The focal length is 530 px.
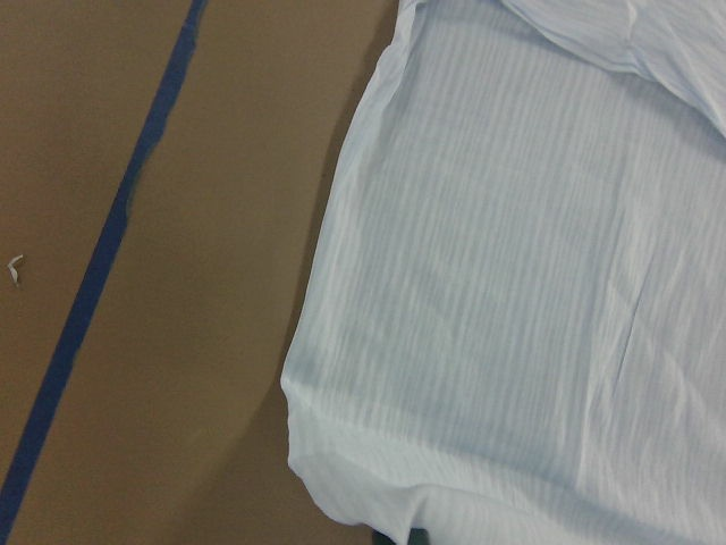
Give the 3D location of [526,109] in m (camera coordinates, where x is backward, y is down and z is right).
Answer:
(-0.279, -0.088, 0.086)

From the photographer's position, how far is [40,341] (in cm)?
23.5

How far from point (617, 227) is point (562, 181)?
3.9cm

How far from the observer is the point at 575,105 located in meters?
0.283

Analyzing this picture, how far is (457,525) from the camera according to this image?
19.7 cm

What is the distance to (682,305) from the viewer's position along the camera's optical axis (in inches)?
11.19

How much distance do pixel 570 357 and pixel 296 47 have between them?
0.209m

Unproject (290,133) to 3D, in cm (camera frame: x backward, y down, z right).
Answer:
(-26.1, -7.0, -3.6)

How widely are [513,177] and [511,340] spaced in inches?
3.29

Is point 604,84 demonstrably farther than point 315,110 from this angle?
Yes

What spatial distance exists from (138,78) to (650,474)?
0.323m

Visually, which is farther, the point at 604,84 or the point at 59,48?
the point at 604,84

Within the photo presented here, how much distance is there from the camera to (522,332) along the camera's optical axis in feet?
0.876

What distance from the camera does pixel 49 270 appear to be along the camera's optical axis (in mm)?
238

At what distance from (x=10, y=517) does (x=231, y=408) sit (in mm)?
103

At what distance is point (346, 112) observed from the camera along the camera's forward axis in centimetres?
26.5

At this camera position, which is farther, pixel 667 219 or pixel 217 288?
pixel 667 219

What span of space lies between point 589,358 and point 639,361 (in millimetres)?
29

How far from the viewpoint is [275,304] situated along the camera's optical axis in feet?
0.825

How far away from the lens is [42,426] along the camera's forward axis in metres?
0.231

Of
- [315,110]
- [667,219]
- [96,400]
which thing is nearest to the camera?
[96,400]

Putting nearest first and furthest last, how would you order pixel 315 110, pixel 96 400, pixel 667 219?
1. pixel 96 400
2. pixel 315 110
3. pixel 667 219

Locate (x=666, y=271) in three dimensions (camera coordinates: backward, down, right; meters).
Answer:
(-0.284, -0.002, 0.163)
